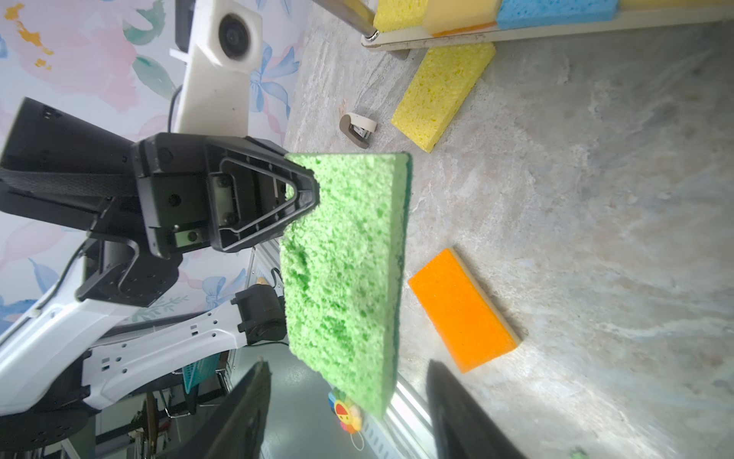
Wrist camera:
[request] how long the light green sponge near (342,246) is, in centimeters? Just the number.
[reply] 11.5
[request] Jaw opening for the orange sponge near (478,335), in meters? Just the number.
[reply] 0.070
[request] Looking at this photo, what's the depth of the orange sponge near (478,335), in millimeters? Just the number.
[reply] 278
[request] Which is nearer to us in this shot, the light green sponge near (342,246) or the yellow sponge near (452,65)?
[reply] light green sponge
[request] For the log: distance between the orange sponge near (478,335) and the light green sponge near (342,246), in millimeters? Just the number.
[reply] 237
